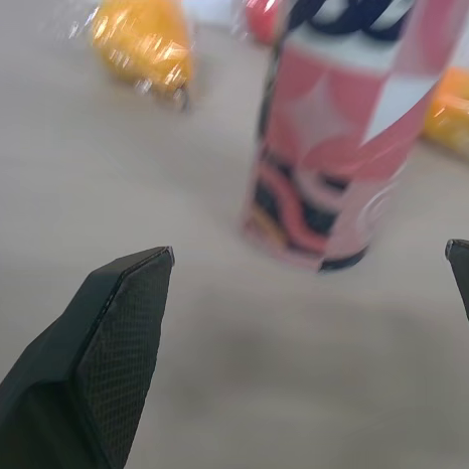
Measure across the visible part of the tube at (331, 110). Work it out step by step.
Real size ≈ 6.4 cm
Endpoints: (265, 83), (413, 144)
Size in the image = sqrt((413 - 265)^2 + (144 - 83)^2) = 160 px
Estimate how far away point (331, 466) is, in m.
0.096
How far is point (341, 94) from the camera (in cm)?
13.7
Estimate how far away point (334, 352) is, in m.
0.135
